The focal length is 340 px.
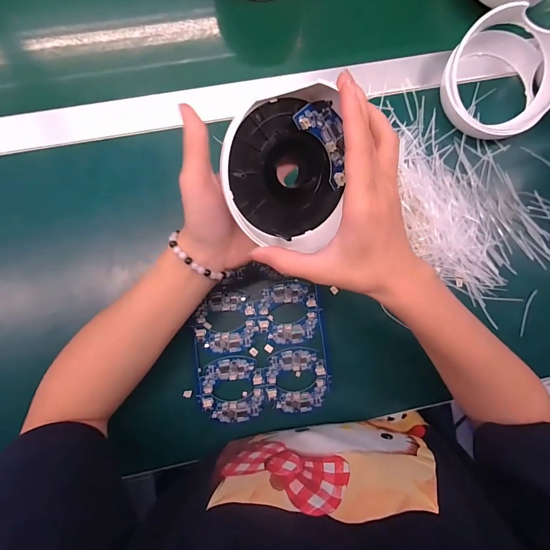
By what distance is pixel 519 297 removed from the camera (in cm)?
36.5

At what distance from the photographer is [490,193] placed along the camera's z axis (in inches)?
14.61

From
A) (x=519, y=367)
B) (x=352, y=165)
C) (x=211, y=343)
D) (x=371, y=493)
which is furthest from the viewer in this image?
(x=211, y=343)

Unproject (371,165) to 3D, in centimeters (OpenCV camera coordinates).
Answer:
(6.0, -6.7, 20.5)

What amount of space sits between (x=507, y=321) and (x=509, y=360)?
10.8 cm

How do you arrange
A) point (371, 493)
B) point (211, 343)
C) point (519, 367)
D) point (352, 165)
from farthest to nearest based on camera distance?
point (211, 343) > point (519, 367) > point (371, 493) > point (352, 165)

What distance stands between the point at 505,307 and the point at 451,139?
0.198 m

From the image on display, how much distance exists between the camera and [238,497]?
227 mm

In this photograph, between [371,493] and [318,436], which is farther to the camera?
[318,436]

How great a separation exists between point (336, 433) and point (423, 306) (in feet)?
0.463

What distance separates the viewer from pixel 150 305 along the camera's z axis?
0.876 feet

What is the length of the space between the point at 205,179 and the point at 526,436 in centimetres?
31.6

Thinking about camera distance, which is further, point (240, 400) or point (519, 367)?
point (240, 400)

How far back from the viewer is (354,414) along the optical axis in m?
0.363

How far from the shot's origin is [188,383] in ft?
1.180

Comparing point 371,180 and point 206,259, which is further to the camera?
point 206,259

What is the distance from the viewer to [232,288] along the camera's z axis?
36.2 cm

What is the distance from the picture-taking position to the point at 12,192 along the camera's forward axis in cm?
37.4

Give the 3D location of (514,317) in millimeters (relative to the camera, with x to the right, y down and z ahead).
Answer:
(268, 47, 367)

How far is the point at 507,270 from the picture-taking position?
0.365 m

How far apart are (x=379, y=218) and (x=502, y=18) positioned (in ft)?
0.997

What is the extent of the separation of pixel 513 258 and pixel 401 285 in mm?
225

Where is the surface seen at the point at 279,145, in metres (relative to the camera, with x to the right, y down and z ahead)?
(0.004, -0.094, 0.245)
